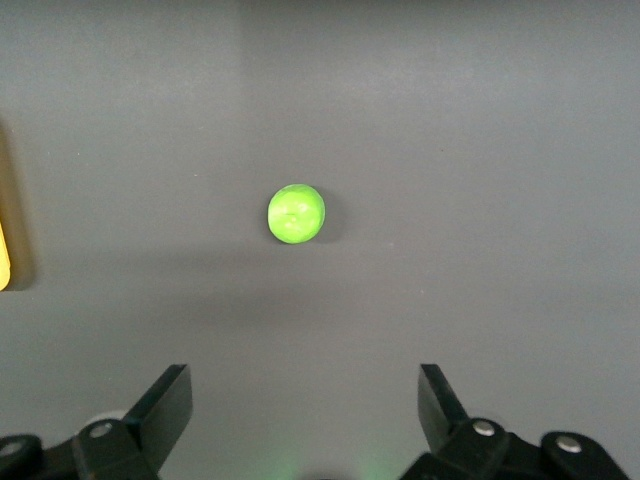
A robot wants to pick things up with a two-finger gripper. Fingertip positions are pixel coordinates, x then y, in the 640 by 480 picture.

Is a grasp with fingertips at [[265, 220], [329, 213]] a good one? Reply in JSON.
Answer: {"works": true}

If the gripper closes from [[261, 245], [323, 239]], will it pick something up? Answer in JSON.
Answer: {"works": false, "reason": "slips"}

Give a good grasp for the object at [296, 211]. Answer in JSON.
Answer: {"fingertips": [[265, 198], [327, 228]]}

